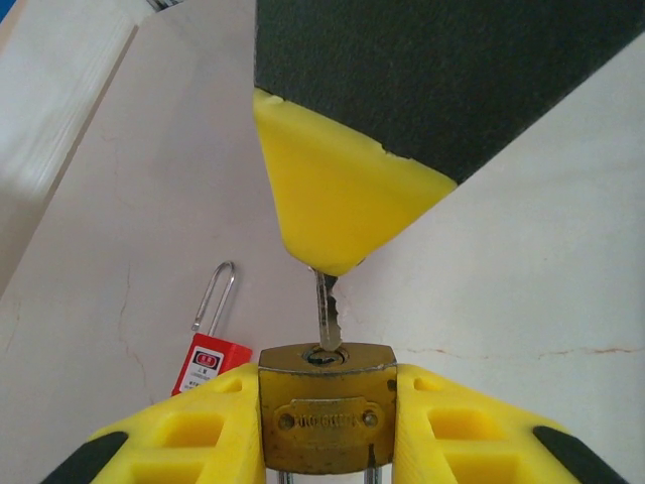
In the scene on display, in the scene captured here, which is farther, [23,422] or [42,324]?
[42,324]

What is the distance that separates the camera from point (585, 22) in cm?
4.7

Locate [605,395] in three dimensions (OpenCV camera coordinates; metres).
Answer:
(0.124, 0.068, 0.173)

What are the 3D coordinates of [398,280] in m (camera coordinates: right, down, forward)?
(0.046, 0.024, 0.241)

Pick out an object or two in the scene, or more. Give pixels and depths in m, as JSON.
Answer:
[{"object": "brass padlock", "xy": [325, 417], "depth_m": 0.079}, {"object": "key", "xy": [328, 318], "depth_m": 0.089}]

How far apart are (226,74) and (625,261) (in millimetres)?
402

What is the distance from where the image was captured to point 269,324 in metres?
0.27

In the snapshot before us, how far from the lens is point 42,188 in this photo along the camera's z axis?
1.703ft

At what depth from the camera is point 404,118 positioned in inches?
2.22

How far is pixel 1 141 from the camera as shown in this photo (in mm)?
482

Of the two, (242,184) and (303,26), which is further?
(242,184)

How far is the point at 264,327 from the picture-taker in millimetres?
272

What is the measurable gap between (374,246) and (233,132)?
34.2cm

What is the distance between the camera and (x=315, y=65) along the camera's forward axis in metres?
0.06

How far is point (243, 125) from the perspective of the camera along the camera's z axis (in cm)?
38.0

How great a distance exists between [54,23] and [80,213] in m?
0.28

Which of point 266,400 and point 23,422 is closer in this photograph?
point 266,400
